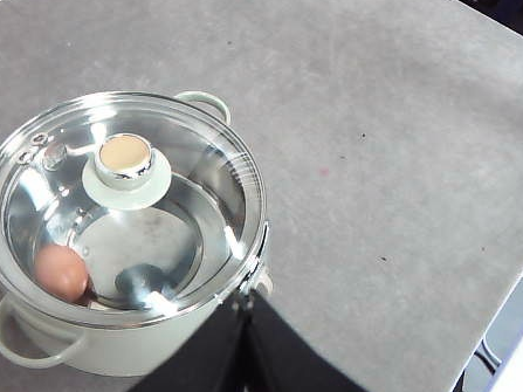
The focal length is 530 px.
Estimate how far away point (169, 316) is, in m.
0.403
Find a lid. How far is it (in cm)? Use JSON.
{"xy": [119, 205], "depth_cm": 41.4}
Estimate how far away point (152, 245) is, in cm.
57.2
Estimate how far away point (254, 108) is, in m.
0.716
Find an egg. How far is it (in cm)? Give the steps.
Position in the image: (62, 274)
Edges: (35, 258), (86, 284)
Apparent size = sqrt((86 - 35)**2 + (284 - 258)**2) = 57 px
True size ~ 4.9 cm
Depth = focal length * true size / apparent size = 530 * 4.9 / 57 = 45.6 cm
